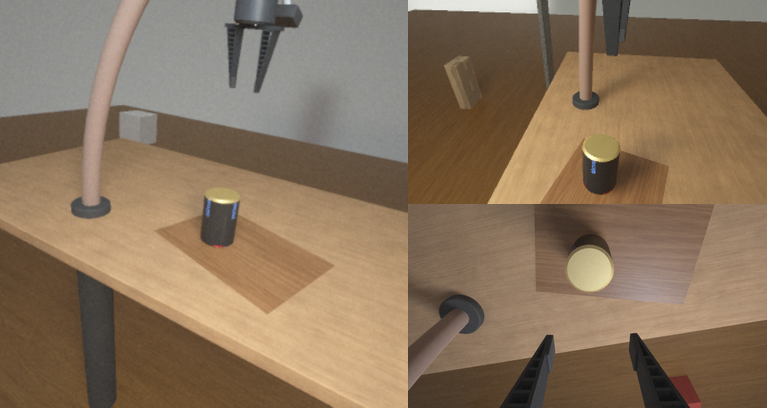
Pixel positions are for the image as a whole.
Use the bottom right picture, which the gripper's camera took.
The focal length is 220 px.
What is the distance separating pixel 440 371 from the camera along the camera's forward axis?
1.884 feet

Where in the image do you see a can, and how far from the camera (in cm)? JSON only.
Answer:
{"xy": [589, 264], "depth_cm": 32.2}

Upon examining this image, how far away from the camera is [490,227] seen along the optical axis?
1.345 ft

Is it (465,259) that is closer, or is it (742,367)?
(465,259)

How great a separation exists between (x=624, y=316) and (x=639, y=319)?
1.35 inches

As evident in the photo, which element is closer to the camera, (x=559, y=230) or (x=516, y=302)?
(x=559, y=230)

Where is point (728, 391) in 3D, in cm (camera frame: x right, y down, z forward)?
(96.9, 58.1, 150.8)

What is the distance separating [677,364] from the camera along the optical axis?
4.665 feet

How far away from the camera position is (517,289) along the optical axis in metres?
0.464

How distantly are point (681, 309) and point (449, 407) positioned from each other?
74.65 inches

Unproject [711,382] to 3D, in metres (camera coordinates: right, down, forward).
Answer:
(0.836, 0.513, 1.479)

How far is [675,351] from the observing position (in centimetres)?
137.3

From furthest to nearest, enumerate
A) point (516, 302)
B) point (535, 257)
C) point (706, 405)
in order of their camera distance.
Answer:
1. point (706, 405)
2. point (516, 302)
3. point (535, 257)

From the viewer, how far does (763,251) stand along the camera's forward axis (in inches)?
16.28

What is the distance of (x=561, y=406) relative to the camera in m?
1.628

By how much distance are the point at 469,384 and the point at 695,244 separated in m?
1.691

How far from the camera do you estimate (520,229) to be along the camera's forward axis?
410 millimetres

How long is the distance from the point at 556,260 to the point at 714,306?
34.5cm
